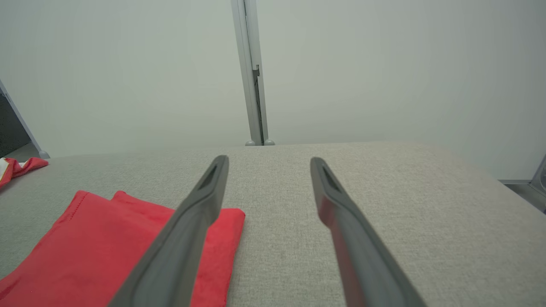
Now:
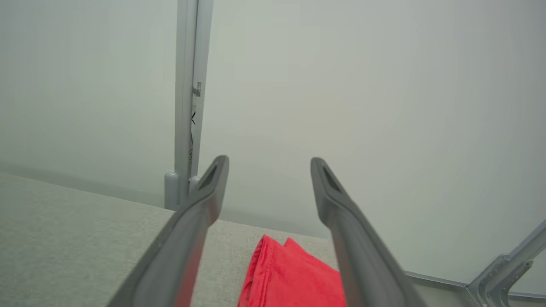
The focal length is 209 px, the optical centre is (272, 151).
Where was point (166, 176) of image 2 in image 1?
[246, 144]
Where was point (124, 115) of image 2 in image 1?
[210, 106]
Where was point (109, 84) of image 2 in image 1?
[197, 86]
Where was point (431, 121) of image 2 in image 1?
[443, 36]
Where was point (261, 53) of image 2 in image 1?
[297, 28]
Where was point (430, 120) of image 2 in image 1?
[441, 35]
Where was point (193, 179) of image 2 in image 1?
[266, 142]
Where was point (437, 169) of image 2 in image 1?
[462, 75]
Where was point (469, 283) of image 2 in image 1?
[531, 179]
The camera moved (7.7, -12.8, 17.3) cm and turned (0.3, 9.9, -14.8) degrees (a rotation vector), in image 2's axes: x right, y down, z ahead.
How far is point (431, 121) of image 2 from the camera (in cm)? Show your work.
Match in image 1: (443, 36)
Lens distortion: too large to triangulate
Depth ~ 45.6 cm
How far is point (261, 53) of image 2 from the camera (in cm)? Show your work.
Match in image 1: (297, 28)
Lens distortion: small
Corrected for the turn = (297, 28) rotated by (-0.3, -9.9, 14.8) degrees = (291, 37)
Shift in x = 291 - 261 = 30 px
Pixels from centre = 291 - 272 = 19 px
Depth = (focal length * move right - pixels from centre * move ahead) / shift = (209 * 7.7 - 19 * 17.3) / 30 = (1609.3 - 328.7) / 30 = 1280.6 / 30 = 42.7 cm
